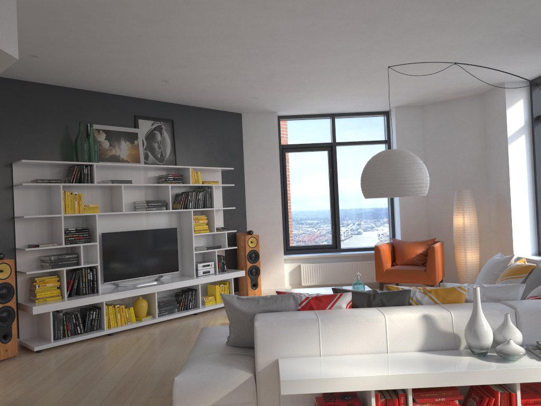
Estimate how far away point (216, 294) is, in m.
6.856
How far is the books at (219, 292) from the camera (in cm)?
689.0
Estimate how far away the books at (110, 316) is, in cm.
565.6
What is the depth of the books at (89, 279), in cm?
559.4
